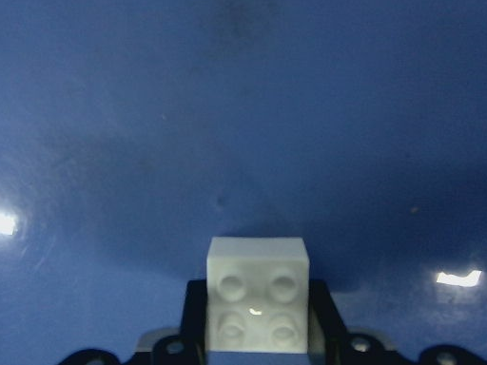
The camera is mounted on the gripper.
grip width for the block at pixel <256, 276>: 0.031 m.
